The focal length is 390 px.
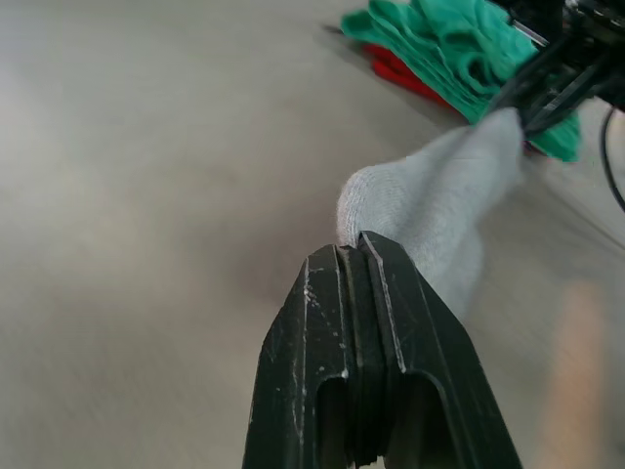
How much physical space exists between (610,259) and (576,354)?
0.129m

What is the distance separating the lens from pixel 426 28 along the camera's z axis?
13.85 inches

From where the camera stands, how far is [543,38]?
216mm

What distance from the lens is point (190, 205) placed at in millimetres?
230

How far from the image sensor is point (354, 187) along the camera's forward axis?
0.357 feet

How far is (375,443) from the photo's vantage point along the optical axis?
6.1 cm

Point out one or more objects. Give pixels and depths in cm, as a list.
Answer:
- t-shirt (395, 70): 38.9 cm
- grey knit (430, 211): 12.8 cm

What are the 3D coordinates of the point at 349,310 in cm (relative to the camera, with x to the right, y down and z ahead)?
(0.6, 1.3, 6.6)

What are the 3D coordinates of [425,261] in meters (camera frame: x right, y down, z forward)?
(0.034, 0.009, 0.118)

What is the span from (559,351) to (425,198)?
0.567ft

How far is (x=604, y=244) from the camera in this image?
0.328 meters

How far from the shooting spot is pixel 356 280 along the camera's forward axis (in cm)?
7.2

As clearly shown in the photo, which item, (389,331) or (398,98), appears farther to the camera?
(398,98)

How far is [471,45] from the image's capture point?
341 millimetres

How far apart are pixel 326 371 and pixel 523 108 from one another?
21.3cm

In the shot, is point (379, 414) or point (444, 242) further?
point (444, 242)

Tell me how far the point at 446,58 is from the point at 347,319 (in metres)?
0.358

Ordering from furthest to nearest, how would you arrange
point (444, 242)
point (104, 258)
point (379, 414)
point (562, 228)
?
point (562, 228) > point (104, 258) > point (444, 242) > point (379, 414)
